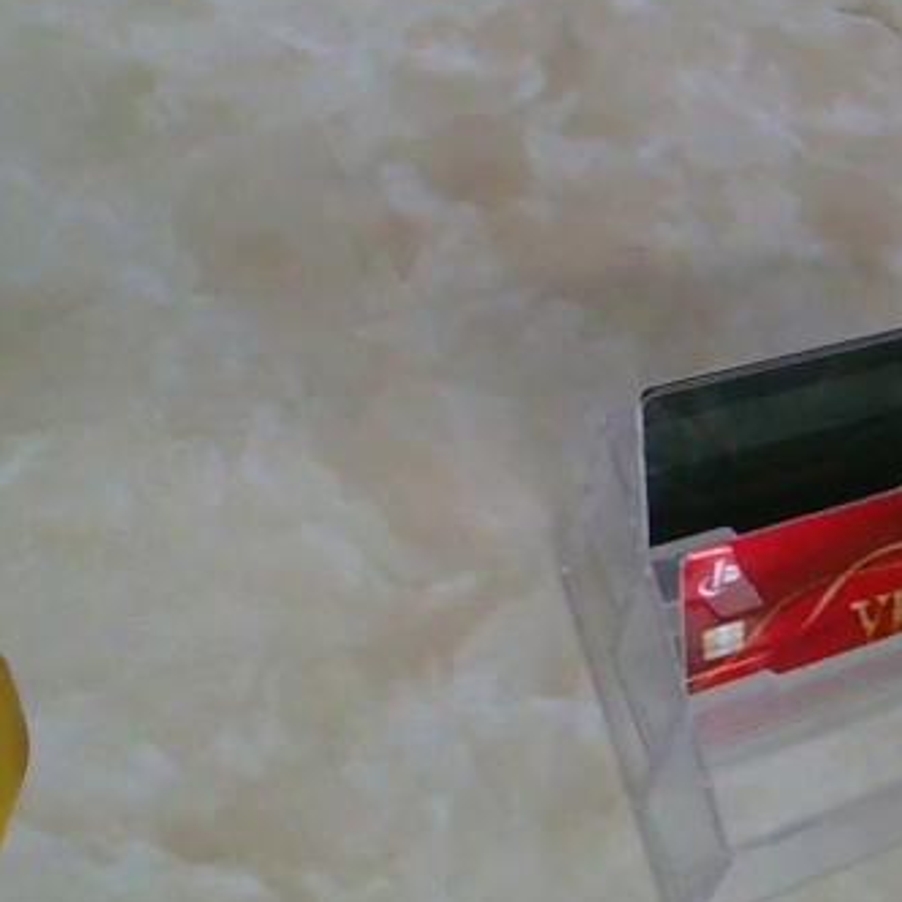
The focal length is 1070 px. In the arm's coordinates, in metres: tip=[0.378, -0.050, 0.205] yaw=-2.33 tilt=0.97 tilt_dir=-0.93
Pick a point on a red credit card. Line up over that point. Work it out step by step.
Red credit card: at (813, 588)
Where the gripper would land: (351, 819)
Offset right in the picture ≈ 0.103 m
Offset up in the picture ≈ 0.052 m
Picture right, in the arm's axes = (cos(yaw), sin(yaw)) = (cos(-2.33), sin(-2.33)) = (-0.688, -0.725)
Picture up, in the arm's axes = (-sin(yaw), cos(yaw)) = (0.725, -0.688)
Move = offset right · picture right + offset up · picture up = 0.103 · (-0.688, -0.725) + 0.052 · (0.725, -0.688) = (-0.033, -0.110) m
Goal = tip + move = (0.378, -0.050) + (-0.033, -0.110) = (0.345, -0.160) m
Distance to move = √((-0.033)² + (-0.110)²) = 0.115 m
Lined up already (within 0.02 m)? 0.115 ≥ 0.02, so no
